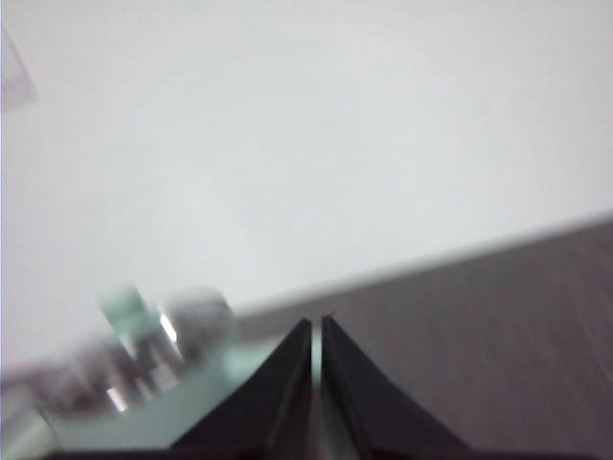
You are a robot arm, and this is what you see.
Q1. Tell me the distance from the camera to the surface at 138,16.
A1. Maybe 665 mm.

Q2. Find the distance between the surface at 495,382 and the surface at 131,53.
A2. Straight line: 679 mm.

Q3. If you measured straight from the surface at 261,220 to the surface at 173,145 with a ruler, what would you get?
A3. About 196 mm.

Q4. Is the surface at 131,53 at less than 860 mm from the camera?
A4. Yes

Q5. Distance of the surface at 495,382 from the lens?
A5. Around 402 mm.

Q6. From where this photo was taken, how far away is the surface at 503,355?
A6. It's roughly 438 mm from the lens.

Q7. Where along the depth axis is the surface at 336,189, counting from the camera?
A7. I'd say 738 mm.

Q8. From the camera, how far is the surface at 261,220?
A8. That's 767 mm.

